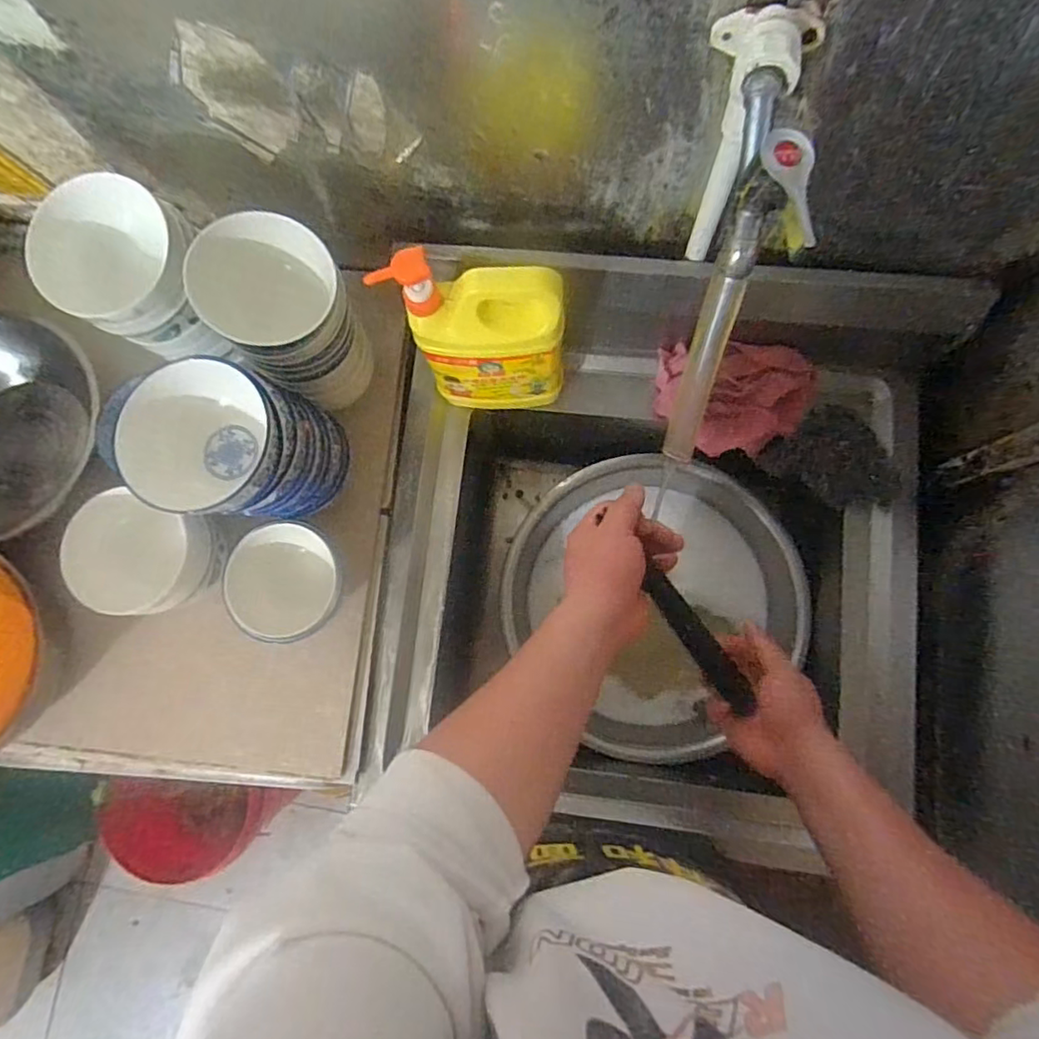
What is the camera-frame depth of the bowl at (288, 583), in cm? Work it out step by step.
Edge pixels: (281, 522), (280, 643)
Actual size across the line of sight: about 13.1 cm
Apparent size = sqrt((281 - 280)^2 + (643 - 522)^2) = 121 px
Focal length: about 590 px
Depth = focal length * actual size / apparent size = 590 * 13.1 / 121 = 63.9 cm
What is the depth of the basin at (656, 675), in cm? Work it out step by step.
Edge pixels: (500, 609), (812, 609)
Actual size across the line of sight: about 43.3 cm
Apparent size = 812 - 500 = 312 px
Depth = focal length * actual size / apparent size = 590 * 43.3 / 312 = 81.9 cm
